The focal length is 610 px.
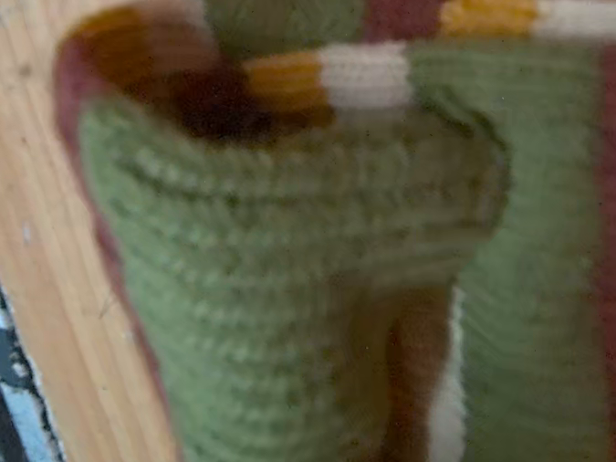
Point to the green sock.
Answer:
[527, 250]

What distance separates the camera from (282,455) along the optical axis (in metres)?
0.07

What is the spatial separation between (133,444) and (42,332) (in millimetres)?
28

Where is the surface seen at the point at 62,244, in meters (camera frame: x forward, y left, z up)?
(0.109, 0.043, -0.001)

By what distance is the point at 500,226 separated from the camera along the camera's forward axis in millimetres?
70

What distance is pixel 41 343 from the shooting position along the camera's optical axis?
127mm

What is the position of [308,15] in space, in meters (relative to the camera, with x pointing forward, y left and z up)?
(0.066, 0.000, 0.023)

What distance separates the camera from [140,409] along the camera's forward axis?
12.6 centimetres

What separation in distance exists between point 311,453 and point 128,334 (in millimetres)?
54

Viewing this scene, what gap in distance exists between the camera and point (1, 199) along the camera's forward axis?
108 mm

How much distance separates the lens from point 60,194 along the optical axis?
103mm

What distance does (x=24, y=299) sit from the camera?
4.76 inches

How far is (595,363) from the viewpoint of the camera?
74mm
